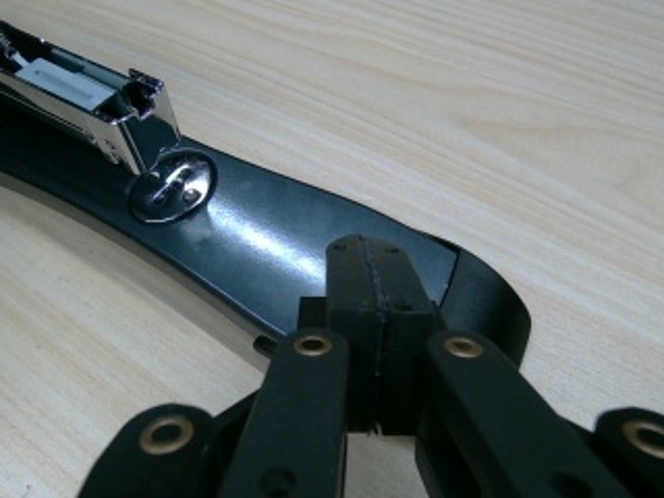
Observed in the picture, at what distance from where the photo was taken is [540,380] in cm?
11.9

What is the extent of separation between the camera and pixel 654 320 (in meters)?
0.128

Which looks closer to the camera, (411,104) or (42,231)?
(42,231)

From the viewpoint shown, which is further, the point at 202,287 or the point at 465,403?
the point at 202,287

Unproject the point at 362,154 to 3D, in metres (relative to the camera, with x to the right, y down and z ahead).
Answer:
(0.011, -0.034, 0.162)

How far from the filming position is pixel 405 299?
7.7 cm

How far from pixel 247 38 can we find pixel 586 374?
0.604 feet

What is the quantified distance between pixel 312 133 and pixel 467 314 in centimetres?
9.8

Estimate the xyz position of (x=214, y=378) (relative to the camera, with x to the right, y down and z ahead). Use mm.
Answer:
(-31, 34, 118)

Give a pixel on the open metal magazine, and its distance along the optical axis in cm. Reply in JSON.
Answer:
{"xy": [94, 88], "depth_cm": 11.9}

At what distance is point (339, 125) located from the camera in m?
0.170

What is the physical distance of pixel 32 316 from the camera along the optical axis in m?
0.128

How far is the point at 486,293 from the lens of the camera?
0.114 metres

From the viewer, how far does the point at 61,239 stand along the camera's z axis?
0.142 m

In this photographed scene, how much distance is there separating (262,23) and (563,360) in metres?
0.185

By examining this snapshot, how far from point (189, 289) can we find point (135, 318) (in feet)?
0.060

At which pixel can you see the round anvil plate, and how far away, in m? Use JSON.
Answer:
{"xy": [173, 187], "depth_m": 0.130}

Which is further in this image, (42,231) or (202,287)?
(42,231)

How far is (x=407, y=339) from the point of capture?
0.074m
